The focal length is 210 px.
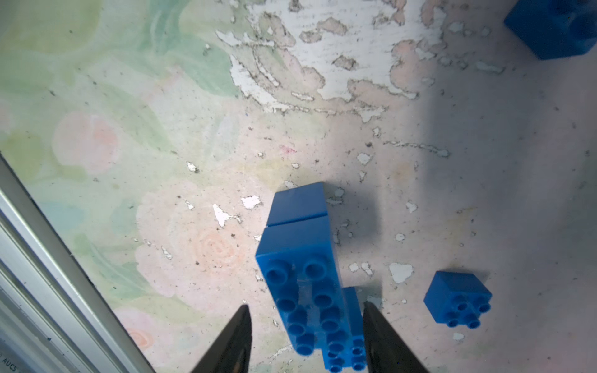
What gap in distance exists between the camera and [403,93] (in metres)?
0.116

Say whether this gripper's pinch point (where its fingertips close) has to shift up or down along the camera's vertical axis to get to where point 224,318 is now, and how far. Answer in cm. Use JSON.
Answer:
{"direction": "down", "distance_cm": 5.2}

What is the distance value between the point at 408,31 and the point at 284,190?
10.3cm

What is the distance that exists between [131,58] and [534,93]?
218 mm

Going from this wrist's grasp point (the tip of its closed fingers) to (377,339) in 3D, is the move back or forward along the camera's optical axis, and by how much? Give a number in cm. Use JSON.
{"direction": "back", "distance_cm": 2.2}

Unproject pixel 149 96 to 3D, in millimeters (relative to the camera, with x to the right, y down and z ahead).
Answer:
(-83, -49, 115)

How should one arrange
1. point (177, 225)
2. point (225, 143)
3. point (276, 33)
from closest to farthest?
1. point (276, 33)
2. point (225, 143)
3. point (177, 225)

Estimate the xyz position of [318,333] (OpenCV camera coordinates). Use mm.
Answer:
(9, 70, 112)

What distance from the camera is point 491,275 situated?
0.541ft

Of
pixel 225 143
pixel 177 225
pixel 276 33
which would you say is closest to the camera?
pixel 276 33

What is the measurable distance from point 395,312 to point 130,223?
21.7cm

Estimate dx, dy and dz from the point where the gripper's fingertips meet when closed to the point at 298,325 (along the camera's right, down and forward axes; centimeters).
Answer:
(-0.2, 1.3, 1.3)

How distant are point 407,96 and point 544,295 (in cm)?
20.1

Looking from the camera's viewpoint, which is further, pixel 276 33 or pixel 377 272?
pixel 377 272

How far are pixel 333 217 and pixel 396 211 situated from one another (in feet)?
0.141

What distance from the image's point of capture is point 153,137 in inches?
4.87

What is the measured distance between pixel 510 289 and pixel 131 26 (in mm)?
302

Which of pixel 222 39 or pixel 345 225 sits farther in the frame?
pixel 345 225

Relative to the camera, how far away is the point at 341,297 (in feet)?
0.334

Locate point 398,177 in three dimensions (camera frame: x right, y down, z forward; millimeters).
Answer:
(62, -8, 134)

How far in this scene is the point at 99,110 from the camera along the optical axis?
11.8 cm

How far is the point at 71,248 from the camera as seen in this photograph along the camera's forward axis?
0.504 feet

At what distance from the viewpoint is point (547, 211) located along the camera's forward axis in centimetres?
14.4

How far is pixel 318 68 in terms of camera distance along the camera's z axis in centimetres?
11.1

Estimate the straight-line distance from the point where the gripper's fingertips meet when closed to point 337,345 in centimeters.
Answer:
4.1

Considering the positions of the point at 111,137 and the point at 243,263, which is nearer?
the point at 111,137

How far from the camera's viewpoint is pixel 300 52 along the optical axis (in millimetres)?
108
